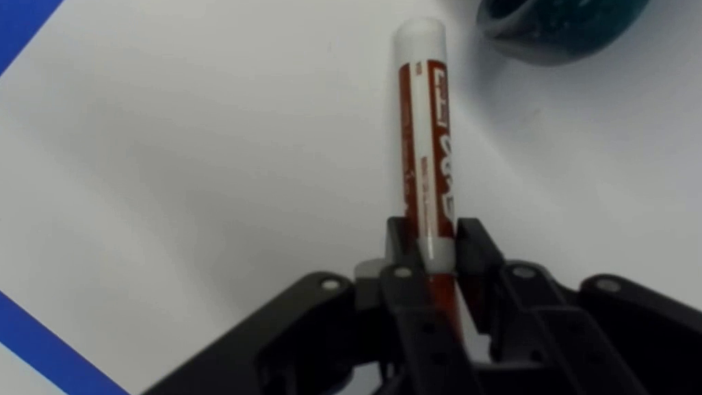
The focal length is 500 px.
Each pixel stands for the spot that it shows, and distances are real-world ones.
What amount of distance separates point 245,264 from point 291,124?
0.221ft

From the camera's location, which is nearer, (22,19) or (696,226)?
(22,19)

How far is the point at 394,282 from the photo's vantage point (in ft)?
0.41

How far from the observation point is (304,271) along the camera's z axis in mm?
227

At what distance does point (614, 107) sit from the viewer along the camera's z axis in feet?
0.67

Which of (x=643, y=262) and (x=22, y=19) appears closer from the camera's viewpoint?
(x=22, y=19)

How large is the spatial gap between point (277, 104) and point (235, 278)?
0.08 meters

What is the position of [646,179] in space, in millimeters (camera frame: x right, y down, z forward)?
(123, -8, 212)

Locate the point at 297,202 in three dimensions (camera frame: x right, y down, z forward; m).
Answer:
(-0.023, 0.002, 0.217)

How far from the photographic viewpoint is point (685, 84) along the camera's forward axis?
20.0 cm

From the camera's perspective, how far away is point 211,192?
216 mm

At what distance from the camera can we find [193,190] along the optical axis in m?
0.22

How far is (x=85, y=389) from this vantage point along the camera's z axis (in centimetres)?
24.7

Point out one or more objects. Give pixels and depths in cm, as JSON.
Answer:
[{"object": "speckled dark-green mug", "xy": [589, 16], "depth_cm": 13.0}, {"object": "red-brown Expo marker", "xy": [425, 141], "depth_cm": 17.4}]

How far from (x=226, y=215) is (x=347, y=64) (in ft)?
0.27

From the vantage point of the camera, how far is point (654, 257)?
8.76 inches

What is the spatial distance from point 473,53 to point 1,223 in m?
0.22
